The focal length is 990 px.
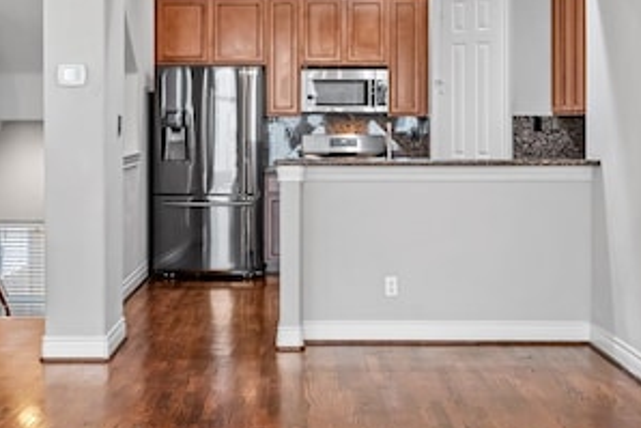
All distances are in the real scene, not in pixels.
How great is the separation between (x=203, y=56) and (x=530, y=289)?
376cm

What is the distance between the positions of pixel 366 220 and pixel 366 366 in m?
0.88

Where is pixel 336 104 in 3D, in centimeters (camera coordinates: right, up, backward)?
(13, 92, -824)

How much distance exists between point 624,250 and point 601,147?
64 centimetres

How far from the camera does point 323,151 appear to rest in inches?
331

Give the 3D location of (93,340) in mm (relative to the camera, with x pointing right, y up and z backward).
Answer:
(-1173, -651, -5149)

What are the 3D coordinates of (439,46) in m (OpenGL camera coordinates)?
(0.98, 1.38, -8.10)

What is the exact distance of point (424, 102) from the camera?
27.2 feet

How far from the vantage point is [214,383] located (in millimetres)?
4703

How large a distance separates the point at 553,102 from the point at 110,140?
294cm

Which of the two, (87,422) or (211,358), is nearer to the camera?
(87,422)

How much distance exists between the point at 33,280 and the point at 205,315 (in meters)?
4.01

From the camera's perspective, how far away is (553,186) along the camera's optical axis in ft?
18.1

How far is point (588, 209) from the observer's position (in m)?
5.53

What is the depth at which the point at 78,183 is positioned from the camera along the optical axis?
5085 mm

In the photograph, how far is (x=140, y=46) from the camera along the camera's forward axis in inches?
302

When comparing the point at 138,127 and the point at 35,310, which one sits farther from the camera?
the point at 35,310

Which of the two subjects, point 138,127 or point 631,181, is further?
point 138,127

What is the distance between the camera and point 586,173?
18.0 feet

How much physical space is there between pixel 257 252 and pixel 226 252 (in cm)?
26

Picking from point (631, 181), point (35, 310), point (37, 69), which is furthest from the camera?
point (35, 310)

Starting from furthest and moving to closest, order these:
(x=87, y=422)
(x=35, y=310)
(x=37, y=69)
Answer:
(x=35, y=310)
(x=37, y=69)
(x=87, y=422)

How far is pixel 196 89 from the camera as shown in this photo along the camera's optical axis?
25.5ft
